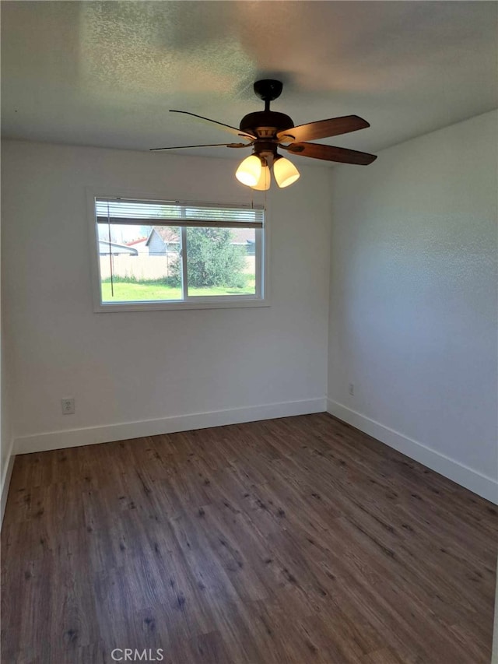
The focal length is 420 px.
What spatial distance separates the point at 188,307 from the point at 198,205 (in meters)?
0.88

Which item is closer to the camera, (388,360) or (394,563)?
(394,563)

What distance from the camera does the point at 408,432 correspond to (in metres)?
3.33

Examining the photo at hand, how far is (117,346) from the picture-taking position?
11.7 ft

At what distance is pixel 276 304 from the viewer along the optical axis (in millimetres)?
4066

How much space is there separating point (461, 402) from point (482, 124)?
69.3 inches

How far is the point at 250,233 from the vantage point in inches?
155

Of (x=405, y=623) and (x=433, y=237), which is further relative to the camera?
(x=433, y=237)

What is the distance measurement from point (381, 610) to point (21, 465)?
264cm

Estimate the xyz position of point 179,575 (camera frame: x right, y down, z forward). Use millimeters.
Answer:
(-339, 1184, 2064)

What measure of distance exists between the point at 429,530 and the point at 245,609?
1166 mm

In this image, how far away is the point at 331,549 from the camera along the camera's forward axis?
2244 millimetres

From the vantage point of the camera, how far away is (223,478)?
3012 mm

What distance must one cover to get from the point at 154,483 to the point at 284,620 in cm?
141

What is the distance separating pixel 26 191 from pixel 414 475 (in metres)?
3.52

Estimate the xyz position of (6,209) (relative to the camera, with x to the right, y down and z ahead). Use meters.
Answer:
(-1.79, -0.91, 3.14)

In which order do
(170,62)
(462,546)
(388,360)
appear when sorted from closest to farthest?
(170,62) < (462,546) < (388,360)

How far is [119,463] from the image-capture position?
10.6 feet

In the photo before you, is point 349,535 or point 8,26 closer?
point 8,26

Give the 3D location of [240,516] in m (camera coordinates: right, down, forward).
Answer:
(-0.05, 1.11, 2.56)

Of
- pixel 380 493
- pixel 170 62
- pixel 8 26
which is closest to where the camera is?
pixel 8 26

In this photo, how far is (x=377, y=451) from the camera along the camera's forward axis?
3.41 metres

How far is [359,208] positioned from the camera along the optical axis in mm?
3730
